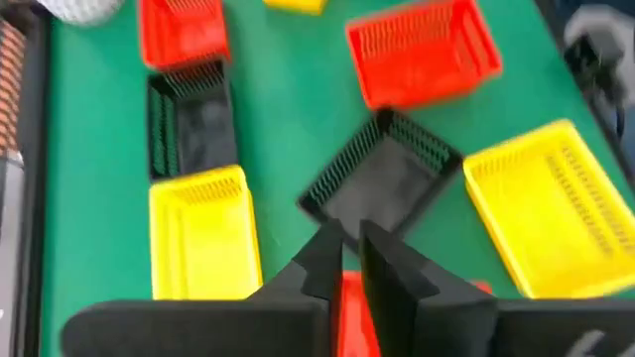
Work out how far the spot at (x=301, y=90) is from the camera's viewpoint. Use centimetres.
44.5
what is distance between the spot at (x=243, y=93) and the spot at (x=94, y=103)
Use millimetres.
237
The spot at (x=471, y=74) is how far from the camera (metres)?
0.392
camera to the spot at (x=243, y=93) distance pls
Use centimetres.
45.6
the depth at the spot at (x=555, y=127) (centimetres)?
32.2
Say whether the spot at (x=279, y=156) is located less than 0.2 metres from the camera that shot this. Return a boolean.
False
